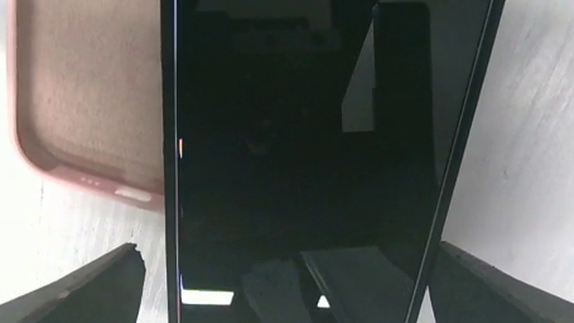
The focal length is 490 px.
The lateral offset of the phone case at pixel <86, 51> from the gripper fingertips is 5.7 centimetres to the left.
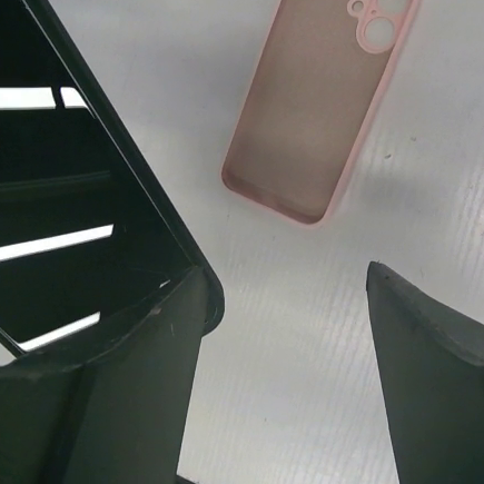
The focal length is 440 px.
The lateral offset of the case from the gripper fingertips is 2.0 centimetres to the right.
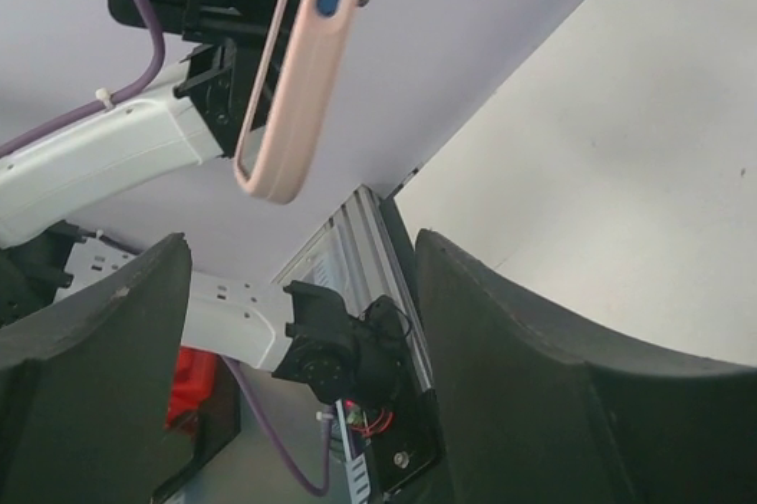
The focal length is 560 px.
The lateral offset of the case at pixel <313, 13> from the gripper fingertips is 0.3 centimetres to the right.
